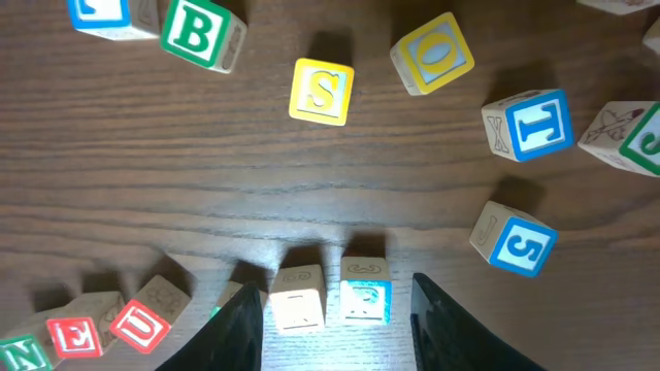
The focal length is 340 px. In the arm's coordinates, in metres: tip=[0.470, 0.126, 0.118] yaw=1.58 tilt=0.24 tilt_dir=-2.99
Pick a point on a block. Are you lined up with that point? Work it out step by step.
Block: pixel (512, 238)
Spot straight below the gripper: (334, 202)
Offset right in the image ≈ 0.099 m
Offset up in the image ≈ -0.012 m
Image right, in the arm's axes = (cos(yaw), sin(yaw)) = (cos(1.58), sin(1.58)) = (-0.009, 1.000)
Image up, in the arm's axes = (-sin(yaw), cos(yaw)) = (-1.000, -0.009)
Move = offset right * image right + offset up * image up = 0.099 * (-0.009, 1.000) + (-0.012) * (-1.000, -0.009) = (0.011, 0.099) m
Goal = tip + move = (0.470, 0.126) + (0.011, 0.099) = (0.481, 0.225) m
Distance to move = sqrt(0.011^2 + 0.099^2) = 0.100 m
Lined up (within 0.02 m)? 0.100 >= 0.02, so no
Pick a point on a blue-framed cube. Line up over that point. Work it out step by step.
Blue-framed cube: pixel (116, 20)
Spot straight below the gripper: (334, 202)
Offset right in the image ≈ -0.110 m
Offset up in the image ≈ 0.101 m
Image right, in the arm's axes = (cos(yaw), sin(yaw)) = (cos(1.58), sin(1.58)) = (-0.009, 1.000)
Image up, in the arm's axes = (-sin(yaw), cos(yaw)) = (-1.000, -0.009)
Move = offset right * image right + offset up * image up = -0.110 * (-0.009, 1.000) + 0.101 * (-1.000, -0.009) = (-0.100, -0.111) m
Goal = tip + move = (0.470, 0.126) + (-0.100, -0.111) = (0.370, 0.015) m
Distance to move = sqrt((-0.100)^2 + (-0.111)^2) = 0.149 m
Lined up before moving (within 0.02 m)? 0.149 >= 0.02, so no
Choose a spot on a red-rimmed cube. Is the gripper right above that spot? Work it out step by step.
Red-rimmed cube: pixel (84, 338)
Spot straight below the gripper: (334, 202)
Offset right in the image ≈ -0.159 m
Offset up in the image ≈ -0.086 m
Image right, in the arm's axes = (cos(yaw), sin(yaw)) = (cos(1.58), sin(1.58)) = (-0.009, 1.000)
Image up, in the arm's axes = (-sin(yaw), cos(yaw)) = (-1.000, -0.009)
Move = offset right * image right + offset up * image up = -0.159 * (-0.009, 1.000) + (-0.086) * (-1.000, -0.009) = (0.087, -0.158) m
Goal = tip + move = (0.470, 0.126) + (0.087, -0.158) = (0.557, -0.032) m
Distance to move = sqrt(0.087^2 + (-0.158)^2) = 0.180 m
Lined up (within 0.02 m)? 0.180 >= 0.02, so no
